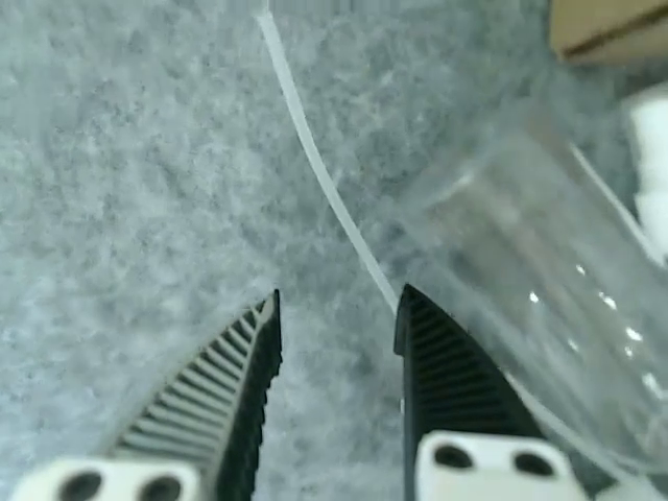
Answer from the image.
Tell me the distance between the camera and the spot at pixel <285, 66>.
A) 7.6cm
B) 12.3cm
B
How far is the spot at pixel <663, 137> from me, looking through this camera?
A) 22.9cm
B) 47.3cm
C) 97.7cm
D) 11.1cm
D
Need depth of the thin white dip tube at pixel <314, 157> from the camera.
A) 19.0cm
B) 12.8cm
B
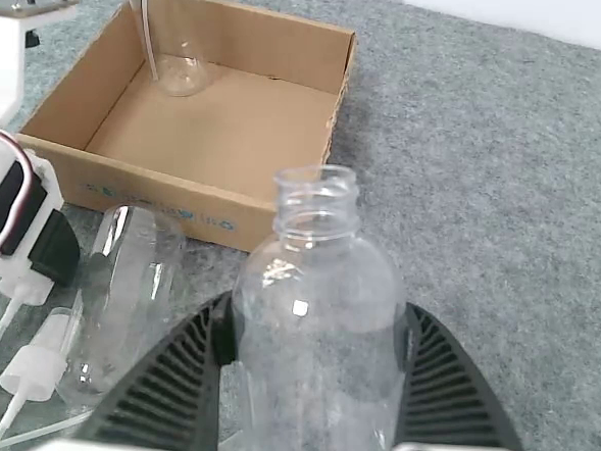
Tell me the distance between the camera and the box floor at pixel <213, 131>.
A) 33.7cm
B) 66.2cm
C) 17.1cm
D) 8.7cm
A
How far is the spot at pixel <201, 370> from me, looking through this camera?
A) 10.1cm
B) 5.4cm
C) 19.2cm
A
Need depth of the spot at pixel <223, 77> from the camera.
A) 19.3cm
B) 10.2cm
C) 36.6cm
C
